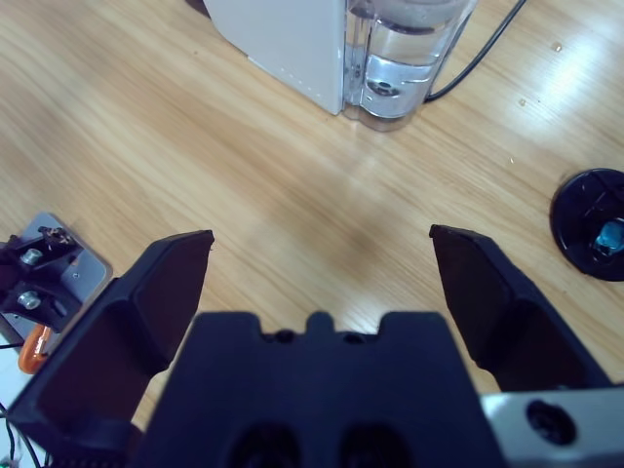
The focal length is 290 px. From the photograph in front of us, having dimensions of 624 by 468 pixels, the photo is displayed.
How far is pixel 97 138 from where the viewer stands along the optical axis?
0.32m

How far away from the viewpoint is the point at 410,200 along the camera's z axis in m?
0.29

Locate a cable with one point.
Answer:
[479, 58]

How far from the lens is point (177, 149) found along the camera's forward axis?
314mm

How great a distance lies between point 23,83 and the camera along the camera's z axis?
1.120ft

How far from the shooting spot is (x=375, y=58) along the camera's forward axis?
216mm

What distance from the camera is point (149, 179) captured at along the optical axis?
0.31 meters

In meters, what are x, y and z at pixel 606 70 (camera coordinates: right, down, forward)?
(0.313, -0.193, 0.299)

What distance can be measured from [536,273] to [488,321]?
25.1cm

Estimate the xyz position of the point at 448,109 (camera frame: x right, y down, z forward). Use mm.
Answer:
(135, -145, 304)

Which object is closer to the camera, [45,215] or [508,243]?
[508,243]

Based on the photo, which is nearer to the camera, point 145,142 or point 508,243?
point 508,243

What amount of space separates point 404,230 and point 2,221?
1.454ft

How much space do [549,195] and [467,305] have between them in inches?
10.70

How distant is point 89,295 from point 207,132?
0.21 meters

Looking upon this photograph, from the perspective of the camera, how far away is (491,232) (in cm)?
28.2

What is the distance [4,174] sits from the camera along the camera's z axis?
32.4cm

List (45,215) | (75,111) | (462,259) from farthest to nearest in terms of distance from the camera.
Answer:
(75,111) > (45,215) > (462,259)
